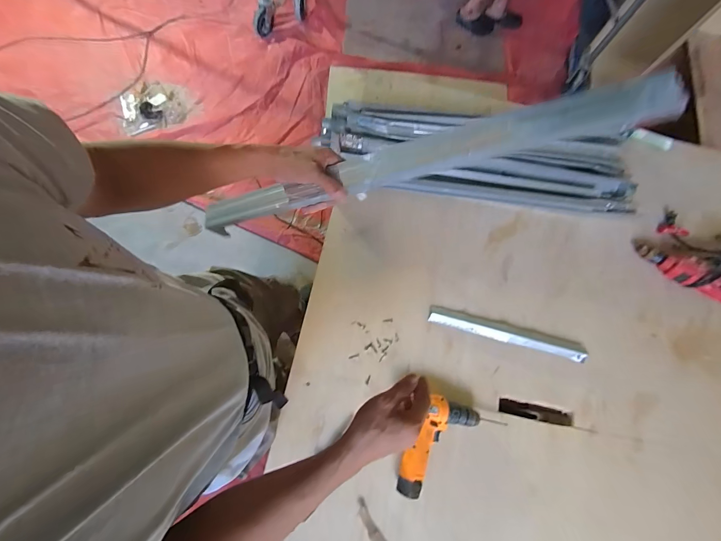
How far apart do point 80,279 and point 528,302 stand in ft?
2.803

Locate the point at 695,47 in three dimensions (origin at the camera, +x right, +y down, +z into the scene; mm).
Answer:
(1349, -894, 1260)

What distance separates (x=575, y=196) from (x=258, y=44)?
2.020 metres

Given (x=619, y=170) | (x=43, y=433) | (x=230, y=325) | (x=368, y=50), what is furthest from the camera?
(x=368, y=50)

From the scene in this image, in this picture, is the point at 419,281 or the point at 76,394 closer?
the point at 76,394

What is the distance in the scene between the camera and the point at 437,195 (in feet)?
2.774

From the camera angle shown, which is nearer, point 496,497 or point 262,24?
point 496,497

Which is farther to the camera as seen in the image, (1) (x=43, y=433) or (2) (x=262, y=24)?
(2) (x=262, y=24)

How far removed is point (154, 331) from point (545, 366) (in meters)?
0.823

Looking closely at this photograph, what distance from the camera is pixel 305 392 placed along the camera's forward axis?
70.8 centimetres

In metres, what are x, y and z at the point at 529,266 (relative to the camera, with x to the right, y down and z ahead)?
(0.449, -0.011, 0.830)

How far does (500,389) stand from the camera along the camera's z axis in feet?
2.442

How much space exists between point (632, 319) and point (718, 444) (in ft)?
1.061

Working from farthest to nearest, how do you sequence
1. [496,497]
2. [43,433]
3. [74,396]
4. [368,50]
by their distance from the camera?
[368,50] → [496,497] → [74,396] → [43,433]

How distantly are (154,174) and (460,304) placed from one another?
26.87 inches

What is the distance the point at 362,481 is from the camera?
685 mm

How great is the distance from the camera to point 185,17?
6.271ft

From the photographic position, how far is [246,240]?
158.8 centimetres

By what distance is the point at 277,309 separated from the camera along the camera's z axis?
0.985 metres

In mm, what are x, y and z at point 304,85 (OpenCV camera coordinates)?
(-342, -1128, 1914)

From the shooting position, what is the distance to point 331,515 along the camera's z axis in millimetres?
645

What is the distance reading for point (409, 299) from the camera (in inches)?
31.12

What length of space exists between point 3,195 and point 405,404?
1.574 feet
